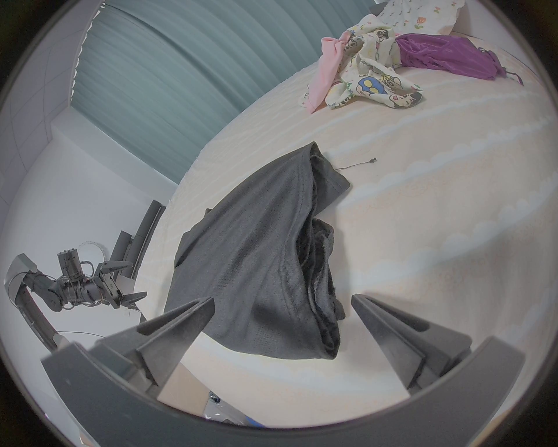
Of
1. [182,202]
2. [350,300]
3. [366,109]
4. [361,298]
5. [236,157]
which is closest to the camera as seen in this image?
[361,298]

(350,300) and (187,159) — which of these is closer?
(350,300)

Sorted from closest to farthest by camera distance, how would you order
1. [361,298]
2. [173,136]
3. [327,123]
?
[361,298] < [327,123] < [173,136]

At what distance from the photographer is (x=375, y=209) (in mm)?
118

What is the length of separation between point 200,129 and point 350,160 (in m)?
1.95

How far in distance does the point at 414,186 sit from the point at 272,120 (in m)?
0.43

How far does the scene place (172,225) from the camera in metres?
0.56

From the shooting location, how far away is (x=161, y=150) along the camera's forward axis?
5.464 ft

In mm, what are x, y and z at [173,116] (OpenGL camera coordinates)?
(-1216, 1241, -1282)

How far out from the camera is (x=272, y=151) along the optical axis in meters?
0.29

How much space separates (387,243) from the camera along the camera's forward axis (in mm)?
100

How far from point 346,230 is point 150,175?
9.307 feet

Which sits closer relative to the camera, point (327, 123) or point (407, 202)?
point (407, 202)

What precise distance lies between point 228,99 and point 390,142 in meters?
1.68

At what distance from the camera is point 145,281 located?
0.51 metres

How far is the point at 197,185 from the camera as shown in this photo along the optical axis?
0.58 meters

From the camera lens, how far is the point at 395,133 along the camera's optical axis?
133 millimetres

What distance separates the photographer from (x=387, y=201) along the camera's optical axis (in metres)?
0.11

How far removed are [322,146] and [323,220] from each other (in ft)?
0.41

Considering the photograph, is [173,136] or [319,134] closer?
[319,134]

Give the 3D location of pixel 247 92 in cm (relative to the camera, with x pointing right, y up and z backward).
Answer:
(-30.2, 126.0, -114.4)

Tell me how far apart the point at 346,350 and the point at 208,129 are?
202.2 cm

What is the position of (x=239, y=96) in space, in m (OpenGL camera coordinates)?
(-0.387, 1.249, -1.172)
